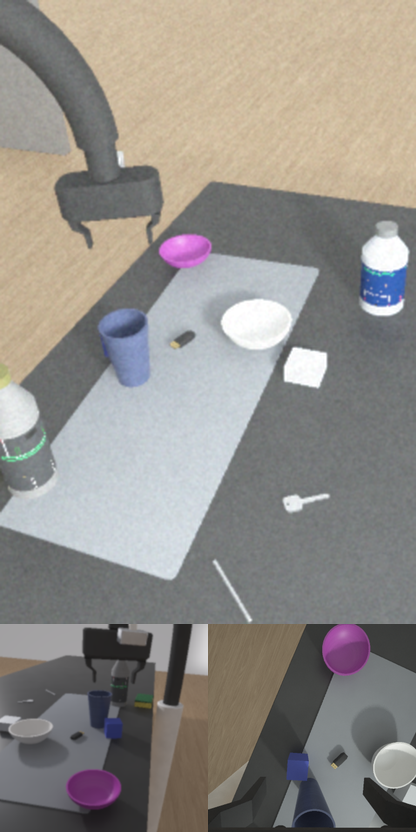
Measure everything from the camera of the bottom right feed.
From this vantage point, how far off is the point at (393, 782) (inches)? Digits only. 9.7
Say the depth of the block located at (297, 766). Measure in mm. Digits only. 203
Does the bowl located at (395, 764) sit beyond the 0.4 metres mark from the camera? no
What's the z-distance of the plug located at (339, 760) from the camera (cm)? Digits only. 24.2
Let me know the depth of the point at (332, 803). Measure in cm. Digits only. 26.5
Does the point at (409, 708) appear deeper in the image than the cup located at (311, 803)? yes
